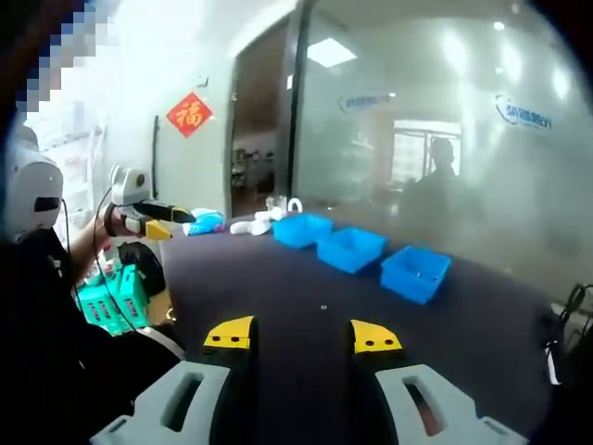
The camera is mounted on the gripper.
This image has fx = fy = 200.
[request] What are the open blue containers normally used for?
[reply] They are normally used for holding or sorting small items.
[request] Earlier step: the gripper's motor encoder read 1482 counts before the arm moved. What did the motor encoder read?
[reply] 1482 counts.
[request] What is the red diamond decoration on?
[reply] The white wall.
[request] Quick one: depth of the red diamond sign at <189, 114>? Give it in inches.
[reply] 51.1
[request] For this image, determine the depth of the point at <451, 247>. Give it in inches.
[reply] 20.8
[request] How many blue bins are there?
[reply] There are three blue bins.
